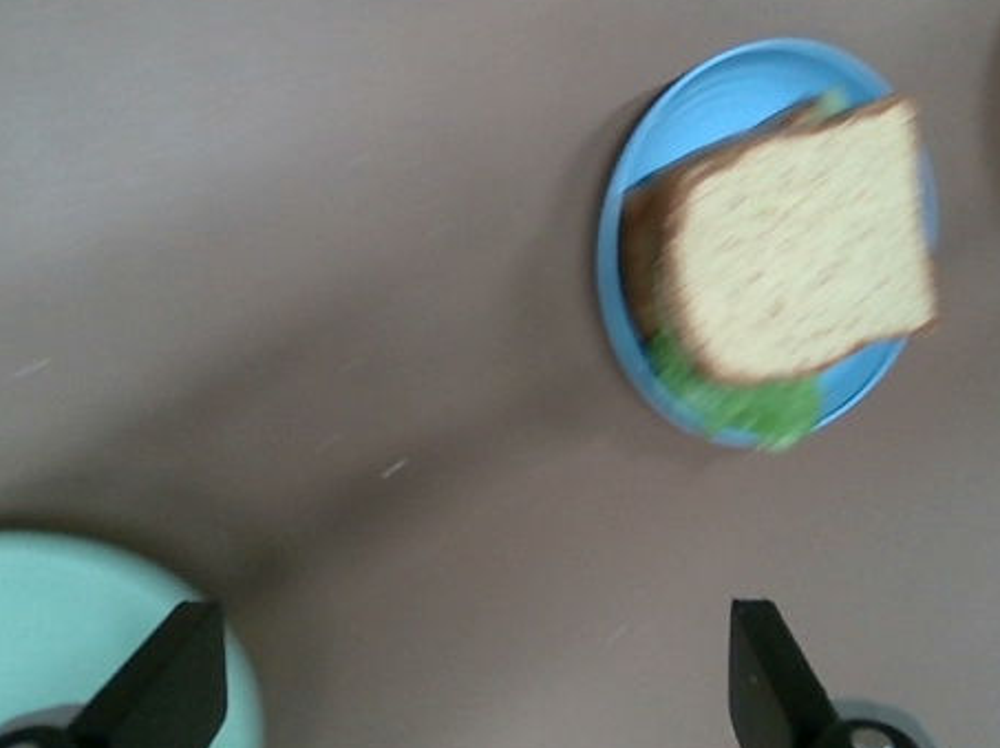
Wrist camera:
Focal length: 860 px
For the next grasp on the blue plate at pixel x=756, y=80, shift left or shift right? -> I'm going with right.
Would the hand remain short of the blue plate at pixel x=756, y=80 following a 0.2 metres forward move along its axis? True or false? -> true
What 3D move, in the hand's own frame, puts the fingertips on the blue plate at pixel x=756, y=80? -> You'd move 0.120 metres to the right, 0.145 metres up and 0.276 metres forward.
